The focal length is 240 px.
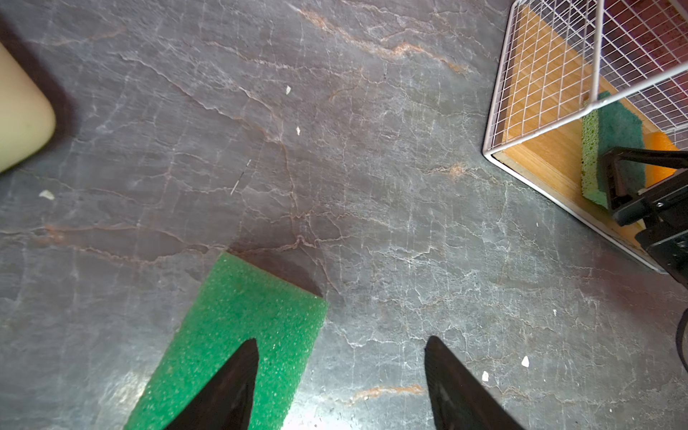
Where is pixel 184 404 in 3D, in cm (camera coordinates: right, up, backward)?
(-7.4, -8.4, -11.4)

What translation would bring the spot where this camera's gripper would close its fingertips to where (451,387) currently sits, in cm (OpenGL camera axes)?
(3.4, 0.2, 2.1)

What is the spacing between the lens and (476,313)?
0.668 feet

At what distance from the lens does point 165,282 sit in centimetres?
13.5

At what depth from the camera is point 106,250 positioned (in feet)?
0.42

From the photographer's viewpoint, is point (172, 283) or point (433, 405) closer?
point (433, 405)

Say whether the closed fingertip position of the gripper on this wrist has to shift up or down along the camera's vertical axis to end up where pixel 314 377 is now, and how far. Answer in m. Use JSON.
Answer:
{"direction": "down", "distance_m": 0.047}

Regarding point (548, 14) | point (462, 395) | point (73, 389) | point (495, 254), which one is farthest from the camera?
point (548, 14)

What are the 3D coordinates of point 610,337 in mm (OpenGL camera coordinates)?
(288, -124, -259)

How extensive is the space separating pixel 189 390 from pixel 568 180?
35.2cm

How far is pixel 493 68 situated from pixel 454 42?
53mm

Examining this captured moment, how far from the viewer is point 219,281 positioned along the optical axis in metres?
0.13

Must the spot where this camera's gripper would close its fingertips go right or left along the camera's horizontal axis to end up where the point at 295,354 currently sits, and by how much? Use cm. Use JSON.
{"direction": "left", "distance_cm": 2.4}

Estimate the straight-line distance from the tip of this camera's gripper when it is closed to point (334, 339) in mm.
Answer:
73

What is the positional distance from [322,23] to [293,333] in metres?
0.21

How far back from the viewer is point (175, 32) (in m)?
0.16

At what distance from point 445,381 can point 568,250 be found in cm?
27.5

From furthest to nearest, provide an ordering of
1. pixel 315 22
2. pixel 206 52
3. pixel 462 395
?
pixel 315 22
pixel 206 52
pixel 462 395

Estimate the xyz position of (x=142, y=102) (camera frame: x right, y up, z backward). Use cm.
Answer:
(-11.9, 6.2, -14.4)

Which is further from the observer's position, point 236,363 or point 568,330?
point 568,330

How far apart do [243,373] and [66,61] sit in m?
0.18

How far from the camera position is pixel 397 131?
0.20 m

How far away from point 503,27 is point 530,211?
198 millimetres

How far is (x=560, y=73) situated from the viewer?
10.77 inches

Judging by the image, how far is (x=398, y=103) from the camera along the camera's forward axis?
209mm

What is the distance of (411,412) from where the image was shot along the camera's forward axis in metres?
0.17

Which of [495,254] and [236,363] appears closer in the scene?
[236,363]
